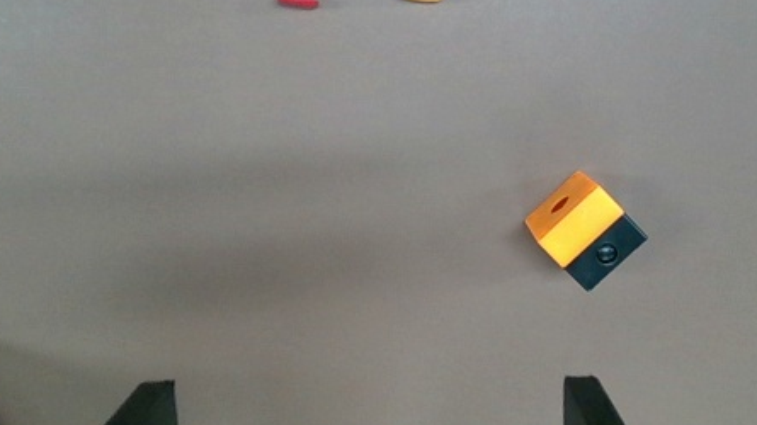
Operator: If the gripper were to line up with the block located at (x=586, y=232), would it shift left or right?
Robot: My answer: right.
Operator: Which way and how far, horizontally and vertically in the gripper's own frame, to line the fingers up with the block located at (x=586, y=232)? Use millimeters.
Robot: Move 162 millimeters to the right and 56 millimeters down.
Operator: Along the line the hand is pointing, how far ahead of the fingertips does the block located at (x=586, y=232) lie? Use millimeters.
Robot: 394 millimeters more.
